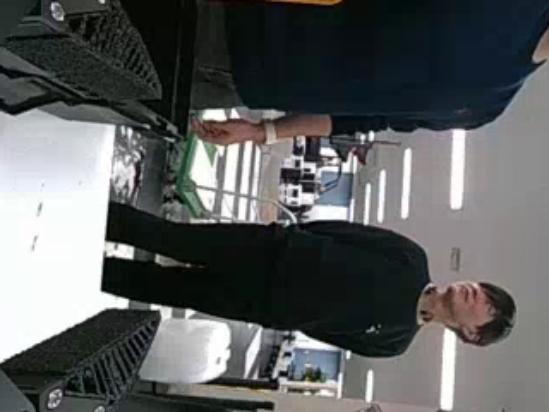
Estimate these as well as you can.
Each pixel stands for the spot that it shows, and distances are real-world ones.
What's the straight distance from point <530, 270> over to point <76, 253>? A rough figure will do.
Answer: It comes to 309 cm.
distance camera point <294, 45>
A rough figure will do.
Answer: 64 cm, roughly.
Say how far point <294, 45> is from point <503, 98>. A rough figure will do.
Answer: Looks like 41 cm.
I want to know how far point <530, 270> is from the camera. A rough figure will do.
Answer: I'd say 265 cm.
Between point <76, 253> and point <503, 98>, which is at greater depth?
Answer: Point <503, 98>, it's more distant.
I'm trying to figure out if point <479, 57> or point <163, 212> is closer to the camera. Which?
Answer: Point <479, 57> is the nearer one.
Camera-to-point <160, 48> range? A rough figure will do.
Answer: Point <160, 48> sits about 45 cm away.
